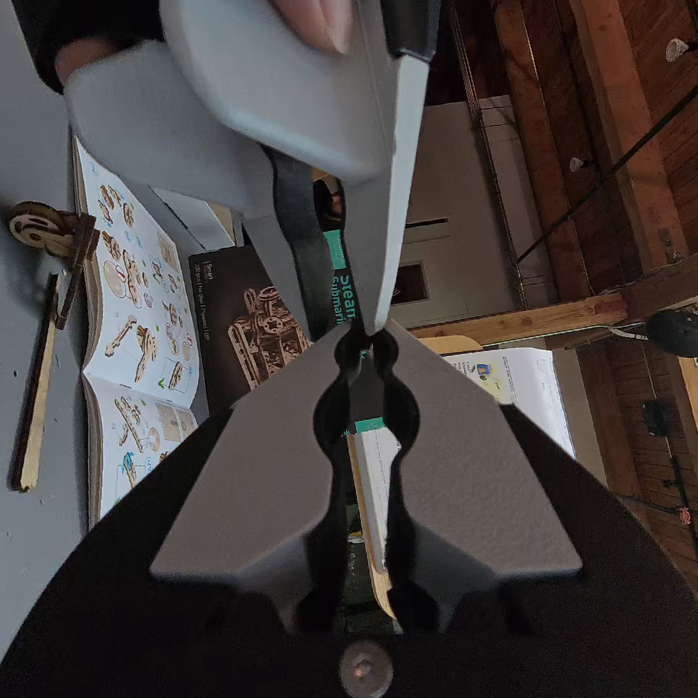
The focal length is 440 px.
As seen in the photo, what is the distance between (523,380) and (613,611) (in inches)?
25.58

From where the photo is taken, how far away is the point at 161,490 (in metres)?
0.08

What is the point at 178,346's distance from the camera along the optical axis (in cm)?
34.7

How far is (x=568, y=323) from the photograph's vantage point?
9.934ft

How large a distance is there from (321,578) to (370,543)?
0.48 meters

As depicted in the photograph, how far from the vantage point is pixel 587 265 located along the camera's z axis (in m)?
4.41

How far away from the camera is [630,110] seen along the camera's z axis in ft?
10.98

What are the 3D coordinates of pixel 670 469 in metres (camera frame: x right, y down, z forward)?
(2.732, 1.035, 3.591)

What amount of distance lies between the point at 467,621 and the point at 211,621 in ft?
0.11

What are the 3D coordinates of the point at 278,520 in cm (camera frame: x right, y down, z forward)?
(-1.1, 2.8, 7.1)

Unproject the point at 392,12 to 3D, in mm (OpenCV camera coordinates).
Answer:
(9, -68, 92)

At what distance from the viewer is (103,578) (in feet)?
0.21

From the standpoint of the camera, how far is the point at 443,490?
7.5cm

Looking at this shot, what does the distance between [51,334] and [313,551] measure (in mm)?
198

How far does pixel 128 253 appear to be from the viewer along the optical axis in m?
0.30

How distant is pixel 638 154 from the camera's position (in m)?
3.32
